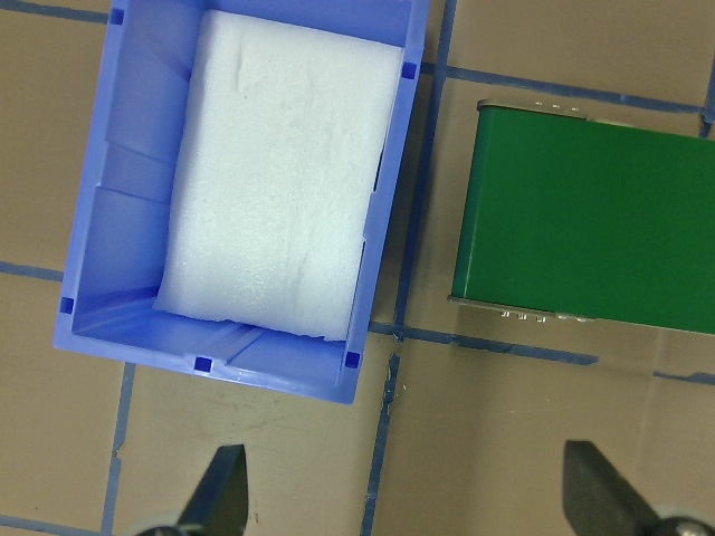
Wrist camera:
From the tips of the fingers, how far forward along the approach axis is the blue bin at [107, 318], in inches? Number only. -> 8.5
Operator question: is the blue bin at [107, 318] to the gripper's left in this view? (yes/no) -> Yes
